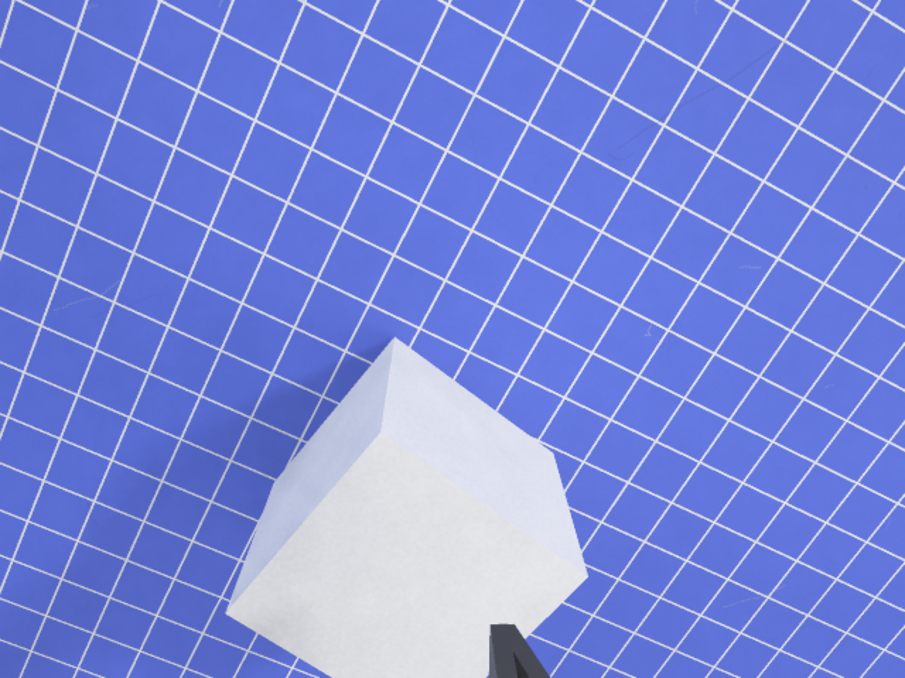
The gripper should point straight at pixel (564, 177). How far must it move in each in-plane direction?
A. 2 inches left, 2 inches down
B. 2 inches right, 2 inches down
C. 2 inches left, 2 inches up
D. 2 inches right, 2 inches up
D. 2 inches right, 2 inches up
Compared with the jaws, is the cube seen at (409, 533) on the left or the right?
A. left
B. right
B. right
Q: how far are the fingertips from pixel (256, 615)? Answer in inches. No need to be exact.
1 inch
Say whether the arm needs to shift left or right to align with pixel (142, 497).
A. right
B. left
B. left
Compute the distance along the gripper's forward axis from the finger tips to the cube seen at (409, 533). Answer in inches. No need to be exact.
1 inch
